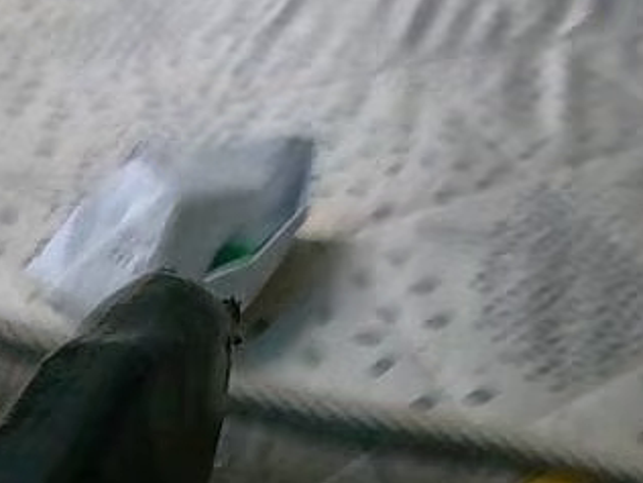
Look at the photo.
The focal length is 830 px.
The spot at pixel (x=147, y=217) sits 26.6 centimeters from the camera.
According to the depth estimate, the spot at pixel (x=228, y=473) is 25.2 centimeters from the camera.
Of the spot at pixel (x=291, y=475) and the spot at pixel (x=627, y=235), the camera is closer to the spot at pixel (x=291, y=475).
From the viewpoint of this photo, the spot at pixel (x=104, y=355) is 7.6 centimeters away.
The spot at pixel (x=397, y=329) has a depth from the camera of 26.9 centimeters.
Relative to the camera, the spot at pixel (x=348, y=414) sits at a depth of 24.4 centimeters.
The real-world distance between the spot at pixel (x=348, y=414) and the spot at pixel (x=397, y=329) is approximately 3.7 centimeters.
